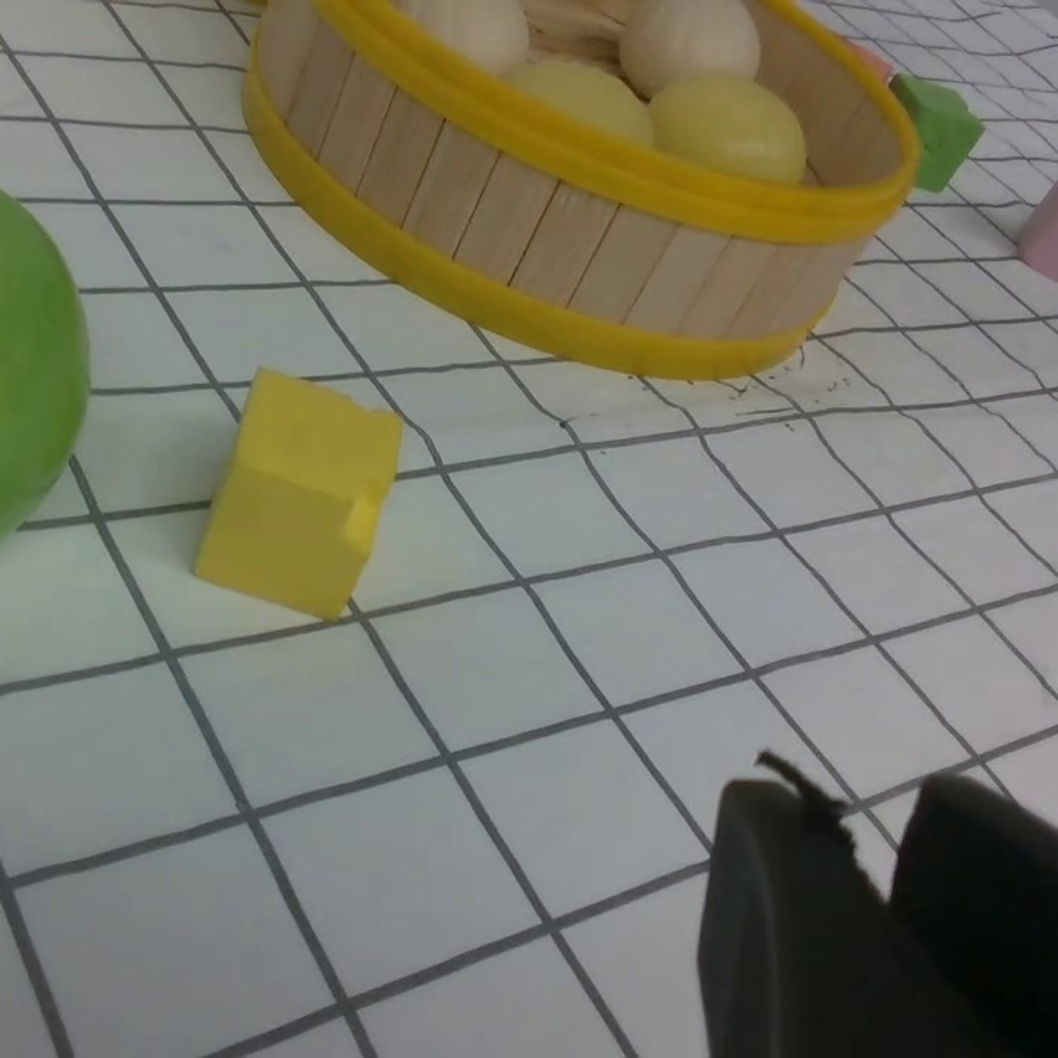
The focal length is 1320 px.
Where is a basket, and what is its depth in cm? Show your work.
Location: (657, 266)
Opposite edges: (287, 189), (907, 189)
Apparent span = 907 − 287 = 620 px
Real span ≈ 18.7 cm
Distance = focal length × real span ÷ apparent span = 1320 × 18.7 ÷ 620 = 39.8 cm
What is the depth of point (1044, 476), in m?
0.438
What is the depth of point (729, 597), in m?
0.338
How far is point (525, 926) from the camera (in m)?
0.250
